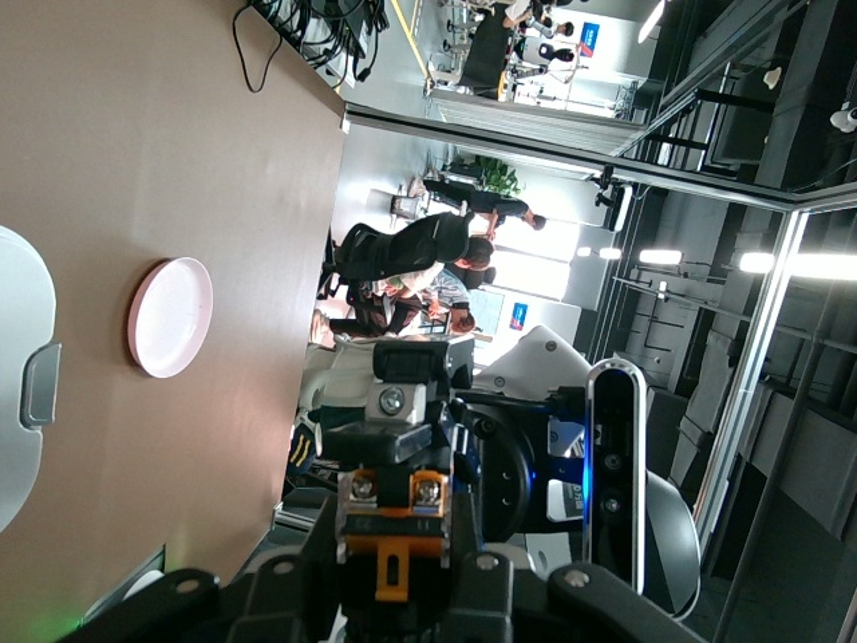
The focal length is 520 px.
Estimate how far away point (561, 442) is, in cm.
24.5
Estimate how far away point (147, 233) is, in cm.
69.2
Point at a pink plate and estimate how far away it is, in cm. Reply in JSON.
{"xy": [170, 308], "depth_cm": 77.1}
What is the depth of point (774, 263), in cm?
134.6
